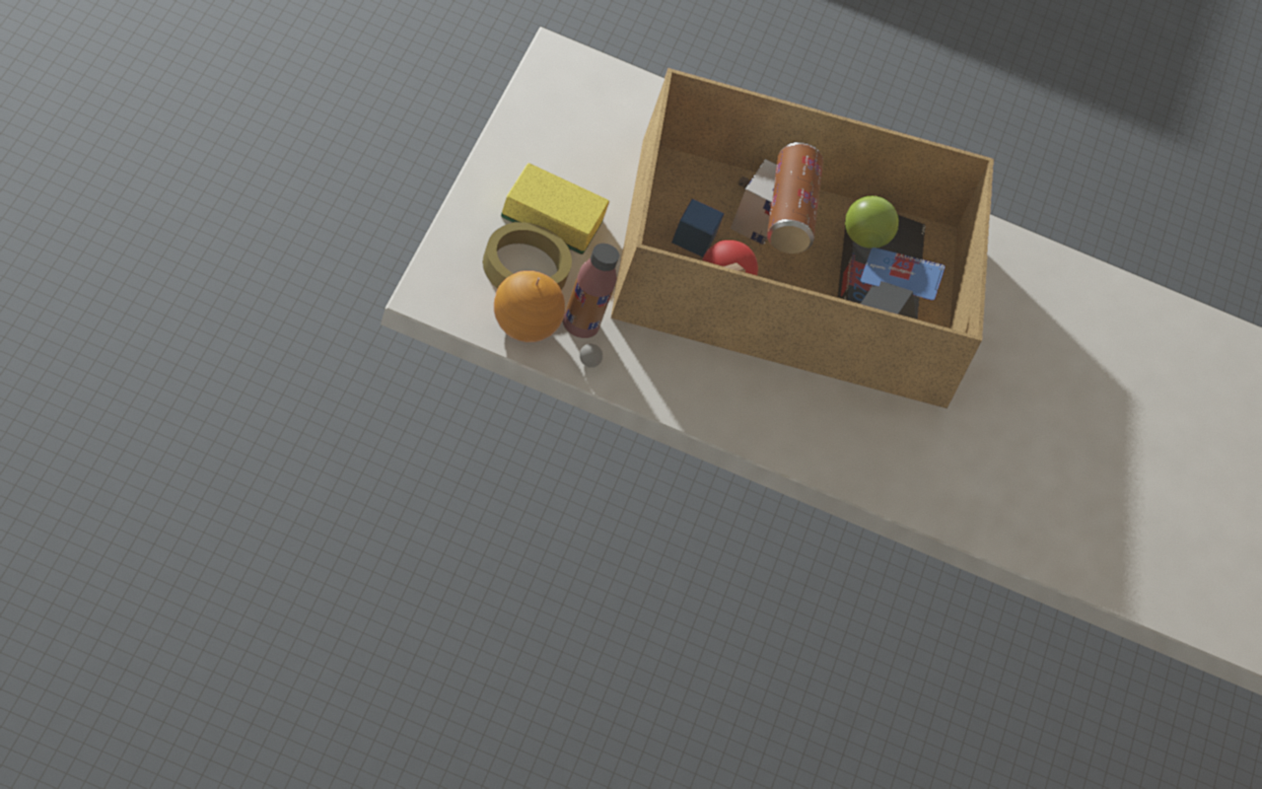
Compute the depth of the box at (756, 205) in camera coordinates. 3.45m
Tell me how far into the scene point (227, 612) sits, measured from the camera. 3.89m
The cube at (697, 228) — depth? 3.42m
